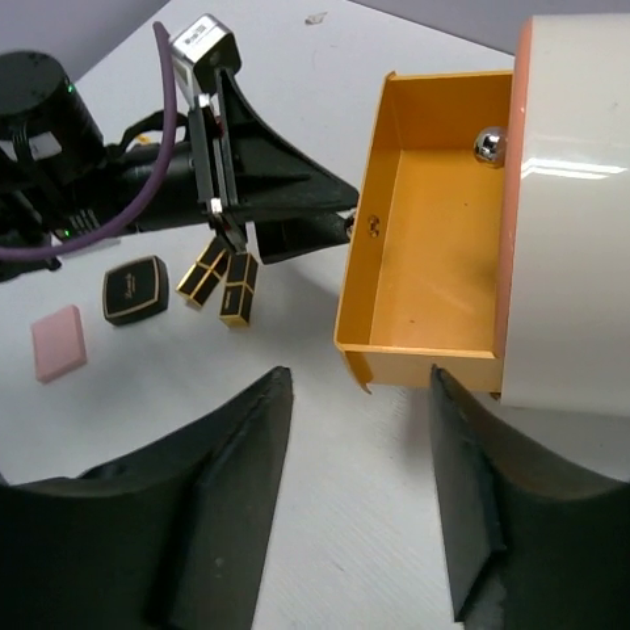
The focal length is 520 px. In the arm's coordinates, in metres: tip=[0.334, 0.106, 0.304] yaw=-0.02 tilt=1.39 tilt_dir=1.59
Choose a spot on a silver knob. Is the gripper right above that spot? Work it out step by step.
Silver knob: at (491, 143)
Spot straight below the gripper: (444, 518)
Offset right in the picture ≈ 0.052 m
Offset up in the picture ≈ 0.159 m
Picture right, in the arm's axes = (cos(yaw), sin(yaw)) = (cos(-0.02), sin(-0.02)) = (1.000, -0.020)
Picture up, in the arm's axes = (-sin(yaw), cos(yaw)) = (0.020, 1.000)
Move = offset right × picture right + offset up × picture up = 0.052 × (1.000, -0.020) + 0.159 × (0.020, 1.000) = (0.055, 0.158) m
Goal = tip + move = (0.334, 0.106) + (0.055, 0.158) = (0.389, 0.264) m
Distance to move = √(0.055² + 0.158²) = 0.167 m
Lined up (within 0.02 m)? 0.167 ≥ 0.02, so no
